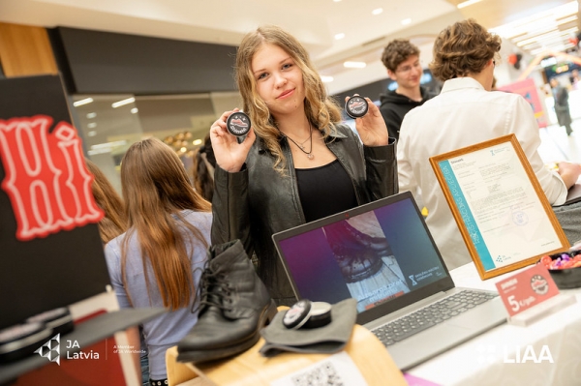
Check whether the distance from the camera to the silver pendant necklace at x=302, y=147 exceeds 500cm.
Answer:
No.
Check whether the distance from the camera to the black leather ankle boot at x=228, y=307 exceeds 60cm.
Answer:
Yes.
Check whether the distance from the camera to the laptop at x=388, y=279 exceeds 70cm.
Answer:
Yes.
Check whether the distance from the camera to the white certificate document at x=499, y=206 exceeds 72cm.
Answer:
Yes.
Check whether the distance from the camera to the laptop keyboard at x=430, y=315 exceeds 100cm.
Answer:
Yes.
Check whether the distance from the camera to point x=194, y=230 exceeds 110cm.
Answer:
Yes.
